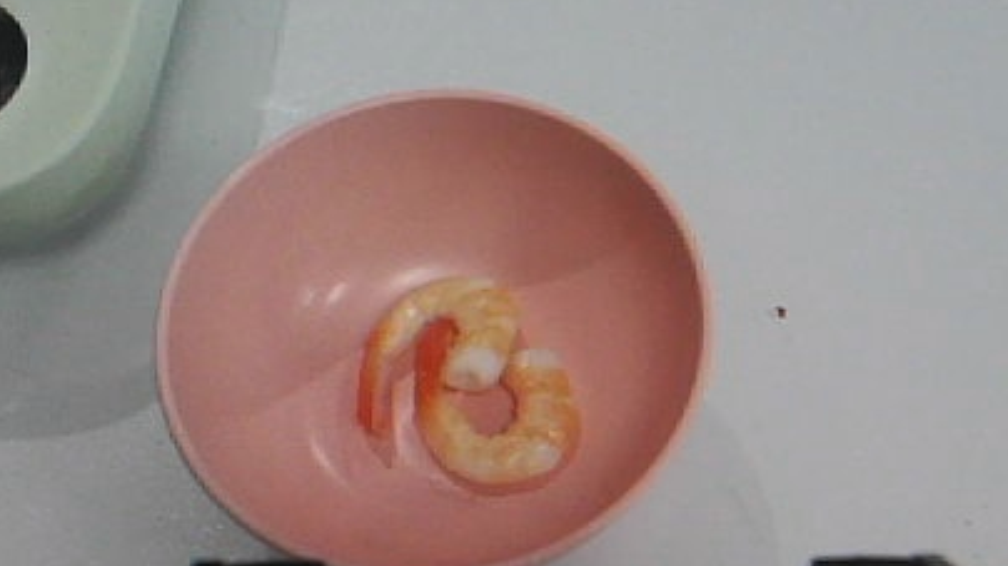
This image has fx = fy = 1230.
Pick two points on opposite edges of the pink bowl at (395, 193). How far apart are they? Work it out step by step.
Actual size ≈ 13.2 cm
Opposite edges: (158, 337), (707, 337)
Size in the image = 707 - 158 = 549 px
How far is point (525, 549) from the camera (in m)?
0.30
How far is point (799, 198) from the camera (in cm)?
38.3
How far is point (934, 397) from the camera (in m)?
0.35
